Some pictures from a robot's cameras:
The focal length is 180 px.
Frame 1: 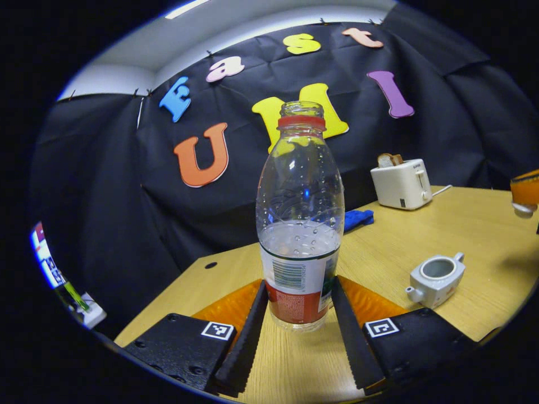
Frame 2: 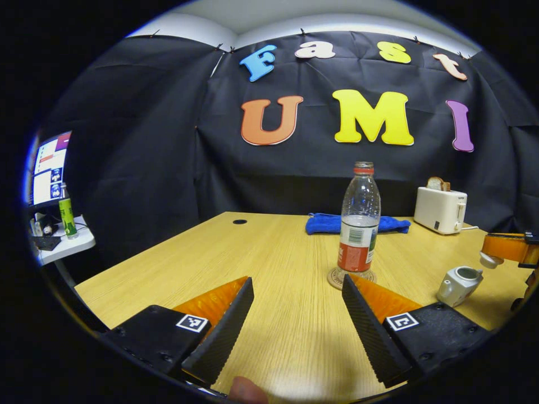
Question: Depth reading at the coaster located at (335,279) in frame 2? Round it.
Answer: Maybe 24 centimeters.

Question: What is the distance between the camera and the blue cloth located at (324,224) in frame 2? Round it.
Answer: Around 51 centimeters.

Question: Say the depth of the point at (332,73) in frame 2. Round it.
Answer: 57 centimeters or so.

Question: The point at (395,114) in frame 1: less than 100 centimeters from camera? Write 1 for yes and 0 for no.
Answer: 1

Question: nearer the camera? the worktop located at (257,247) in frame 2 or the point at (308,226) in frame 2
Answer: The nearer one is the worktop located at (257,247) in frame 2.

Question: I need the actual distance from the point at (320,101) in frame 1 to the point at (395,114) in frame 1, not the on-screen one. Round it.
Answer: About 32 centimeters apart.

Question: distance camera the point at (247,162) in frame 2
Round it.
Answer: Maybe 73 centimeters.

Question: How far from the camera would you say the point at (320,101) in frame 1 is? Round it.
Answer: 59 centimeters.

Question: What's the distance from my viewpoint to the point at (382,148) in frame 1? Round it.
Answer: The depth is 56 centimeters.

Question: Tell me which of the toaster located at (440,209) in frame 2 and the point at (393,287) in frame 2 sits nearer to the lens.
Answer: The point at (393,287) in frame 2, I think.

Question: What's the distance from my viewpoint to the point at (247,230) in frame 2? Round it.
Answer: It's 52 centimeters away.

